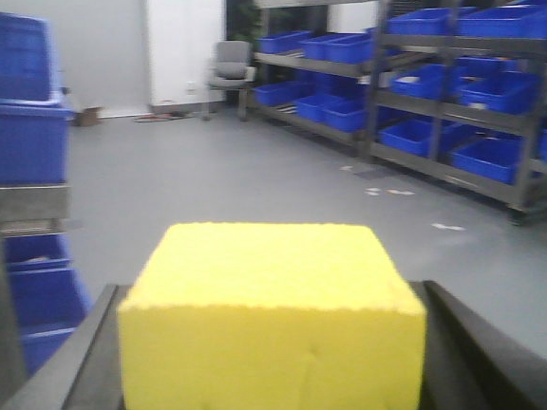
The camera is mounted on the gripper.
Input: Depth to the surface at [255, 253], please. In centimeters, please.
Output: Around 8.9 cm.
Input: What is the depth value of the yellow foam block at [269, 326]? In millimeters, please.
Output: Around 74 mm.
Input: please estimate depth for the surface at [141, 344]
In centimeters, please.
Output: Around 7.5 cm.
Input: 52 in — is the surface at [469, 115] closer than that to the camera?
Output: No.
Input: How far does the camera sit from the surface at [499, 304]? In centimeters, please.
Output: Around 182.9 cm.
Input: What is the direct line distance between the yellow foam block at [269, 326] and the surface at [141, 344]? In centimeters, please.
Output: Around 2.0 cm.
